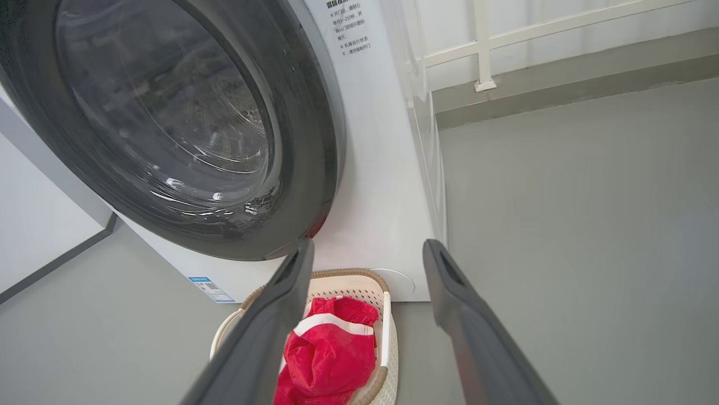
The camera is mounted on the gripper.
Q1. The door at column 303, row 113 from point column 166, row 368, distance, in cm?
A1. 69.2 cm

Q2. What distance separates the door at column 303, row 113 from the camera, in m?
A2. Its depth is about 0.266 m.

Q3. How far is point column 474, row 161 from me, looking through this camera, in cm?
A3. Somewhere near 80.9 cm.

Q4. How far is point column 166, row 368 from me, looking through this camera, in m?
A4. 0.611 m or so.

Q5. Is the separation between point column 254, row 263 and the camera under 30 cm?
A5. no

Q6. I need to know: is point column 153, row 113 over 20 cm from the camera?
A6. yes

